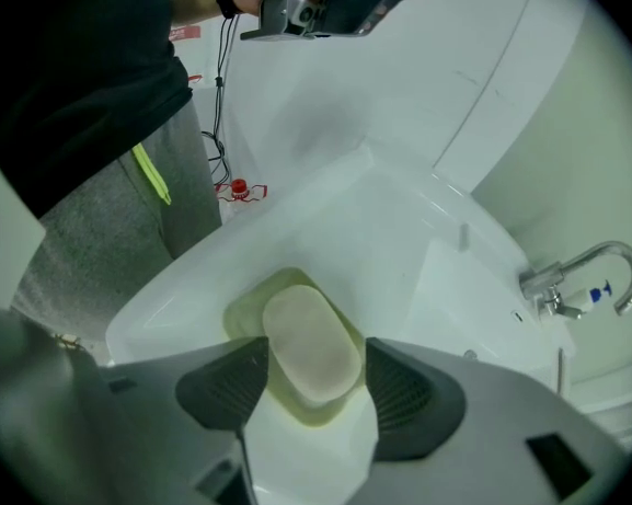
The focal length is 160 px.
the surface at [227, 153] distance from viewpoint = 28.1 inches
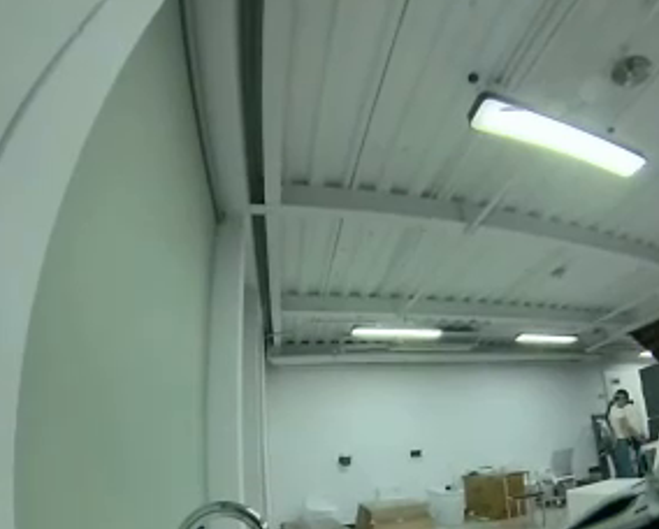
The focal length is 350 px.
the surface at [258, 100] distance from viewpoint = 80.9 inches
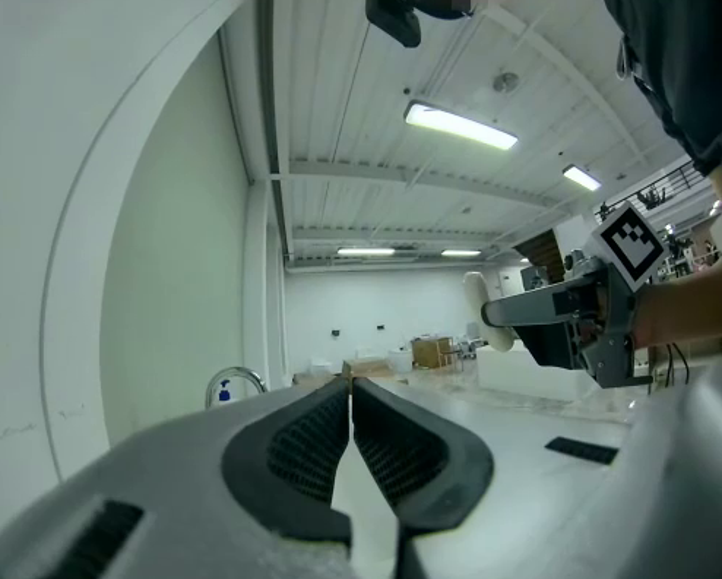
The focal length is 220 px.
the surface at [168, 304] distance from viewpoint = 23.9 inches
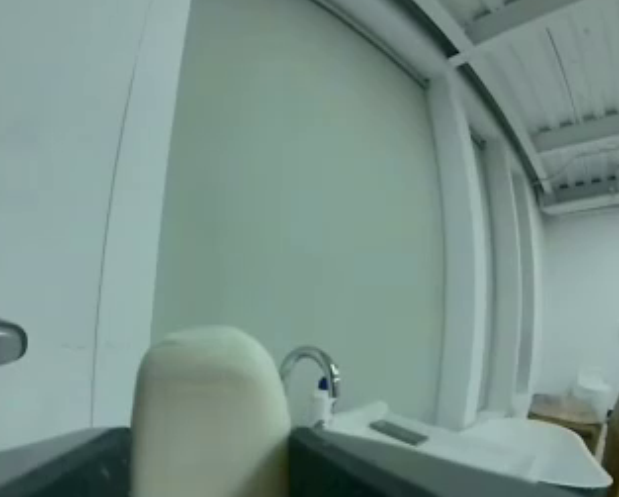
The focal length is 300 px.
the surface at [236, 420] distance from viewpoint = 3.8 inches
